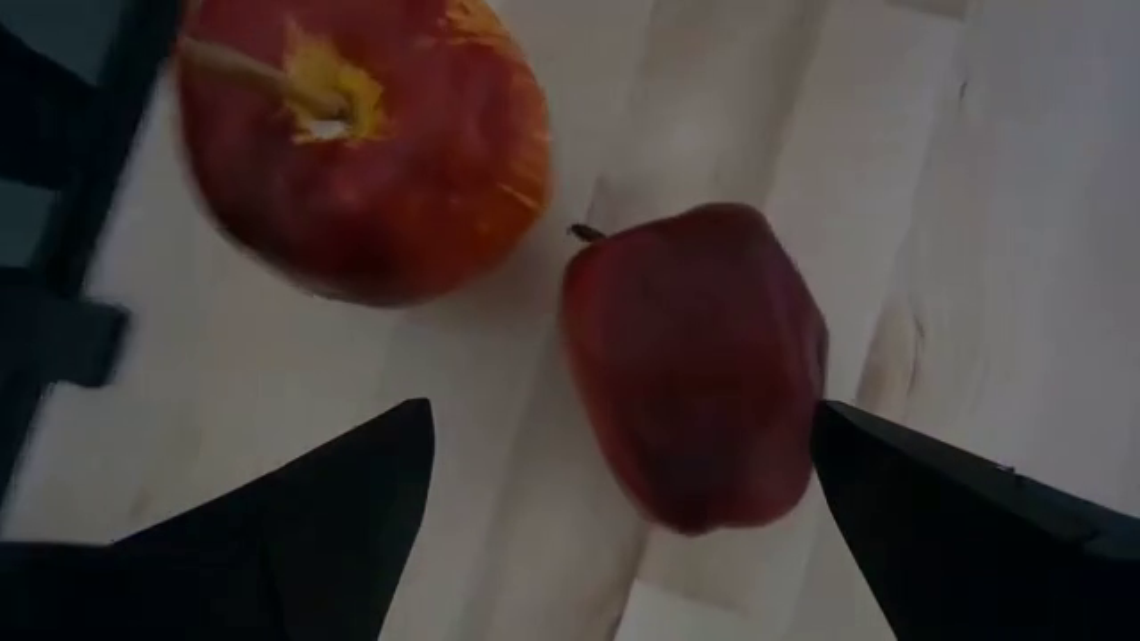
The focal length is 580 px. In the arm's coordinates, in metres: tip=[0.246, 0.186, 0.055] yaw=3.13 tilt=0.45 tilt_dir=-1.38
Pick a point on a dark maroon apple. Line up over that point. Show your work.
Dark maroon apple: pixel (693, 364)
Going straight down, the gripper lands at: (630, 420)
Gap right in the image ≈ 0.012 m
Gap up in the image ≈ 0.011 m
Image right, in the arm's axes = (cos(yaw), sin(yaw)) = (cos(3.13), sin(3.13)) = (-1.000, 0.012)
Image up, in the arm's axes = (-sin(yaw), cos(yaw)) = (-0.012, -1.000)
Move = gap right · image right + gap up · image up = 0.012 · (-1.000, 0.012) + 0.011 · (-0.012, -1.000) = (-0.012, -0.011) m
Goal = tip + move = (0.246, 0.186) + (-0.012, -0.011) = (0.234, 0.175) m
Distance to move = √((-0.012)² + (-0.011)²) = 0.016 m
Lined up to begin with (within 0.02 m)? 0.016 < 0.02, so yes
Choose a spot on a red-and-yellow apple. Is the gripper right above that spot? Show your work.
Red-and-yellow apple: pixel (357, 152)
Going straight down, the gripper lands at: (630, 420)
Gap right in the image ≈ -0.047 m
Gap up in the image ≈ 0.047 m
Image right, in the arm's axes = (cos(yaw), sin(yaw)) = (cos(3.13), sin(3.13)) = (-1.000, 0.012)
Image up, in the arm's axes = (-sin(yaw), cos(yaw)) = (-0.012, -1.000)
Move = gap right · image right + gap up · image up = -0.047 · (-1.000, 0.012) + 0.047 · (-0.012, -1.000) = (0.046, -0.048) m
Goal = tip + move = (0.246, 0.186) + (0.046, -0.048) = (0.292, 0.138) m
Distance to move = √(0.046² + (-0.048)²) = 0.066 m
Lined up (within 0.02 m)? 0.066 ≥ 0.02, so no
